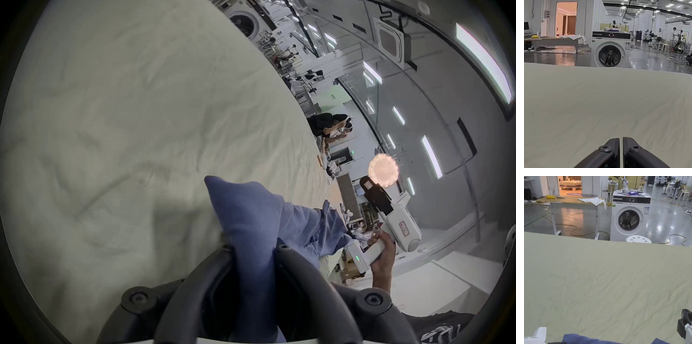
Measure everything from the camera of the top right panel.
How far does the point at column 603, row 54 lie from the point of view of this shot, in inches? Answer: The point at column 603, row 54 sits about 84.1 inches away.
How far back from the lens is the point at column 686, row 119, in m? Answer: 0.407 metres.
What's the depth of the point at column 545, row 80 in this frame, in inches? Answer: The camera is 27.1 inches from the point at column 545, row 80.
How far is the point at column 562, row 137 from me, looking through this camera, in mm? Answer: 328 millimetres.
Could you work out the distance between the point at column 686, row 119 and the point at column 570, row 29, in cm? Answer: Close to 743.1 centimetres.
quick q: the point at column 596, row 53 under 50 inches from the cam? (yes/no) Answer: No
